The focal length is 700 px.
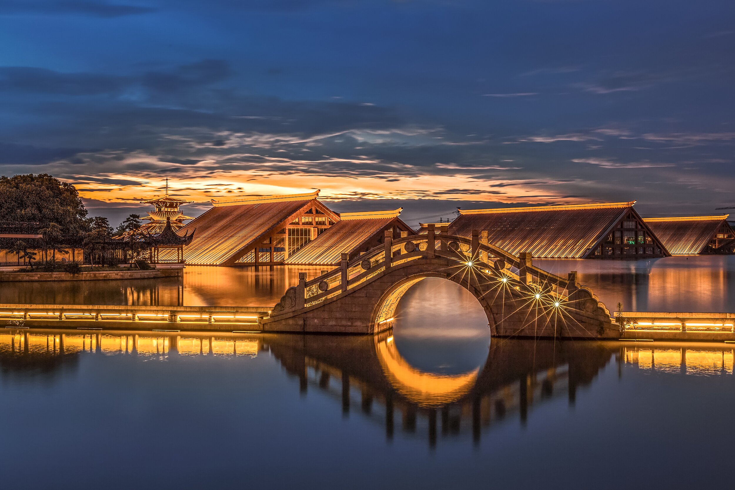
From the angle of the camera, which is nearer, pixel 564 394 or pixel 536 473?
pixel 536 473

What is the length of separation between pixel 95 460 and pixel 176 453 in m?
1.50

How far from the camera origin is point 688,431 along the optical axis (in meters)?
14.9

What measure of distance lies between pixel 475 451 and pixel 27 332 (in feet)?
66.4

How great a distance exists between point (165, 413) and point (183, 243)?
56778mm

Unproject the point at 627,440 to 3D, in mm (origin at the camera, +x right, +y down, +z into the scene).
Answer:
(5351, 4029, 14406)

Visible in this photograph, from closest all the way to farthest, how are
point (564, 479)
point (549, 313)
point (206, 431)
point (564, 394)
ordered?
1. point (564, 479)
2. point (206, 431)
3. point (564, 394)
4. point (549, 313)

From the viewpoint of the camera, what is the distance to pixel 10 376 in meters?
20.1

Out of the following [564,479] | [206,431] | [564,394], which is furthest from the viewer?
[564,394]

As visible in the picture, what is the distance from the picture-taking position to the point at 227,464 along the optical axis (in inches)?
523

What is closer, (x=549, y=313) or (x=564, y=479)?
(x=564, y=479)

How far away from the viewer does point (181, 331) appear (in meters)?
26.8

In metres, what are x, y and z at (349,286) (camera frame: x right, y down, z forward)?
(-0.63, 1.49, 24.91)

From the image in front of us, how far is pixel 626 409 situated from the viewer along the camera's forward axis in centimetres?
1656

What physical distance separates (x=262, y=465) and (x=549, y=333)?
12897 mm

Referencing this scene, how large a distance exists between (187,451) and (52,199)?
61699 millimetres

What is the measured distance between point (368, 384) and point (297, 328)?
662 centimetres

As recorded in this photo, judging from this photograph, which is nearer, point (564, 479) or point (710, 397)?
point (564, 479)

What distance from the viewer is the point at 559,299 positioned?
2306 centimetres

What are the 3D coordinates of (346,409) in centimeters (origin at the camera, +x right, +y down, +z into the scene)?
(-50, 398, 1697)

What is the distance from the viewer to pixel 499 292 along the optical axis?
76.5 feet

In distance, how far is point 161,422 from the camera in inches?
626

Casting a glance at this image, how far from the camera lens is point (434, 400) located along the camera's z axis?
17.3 metres
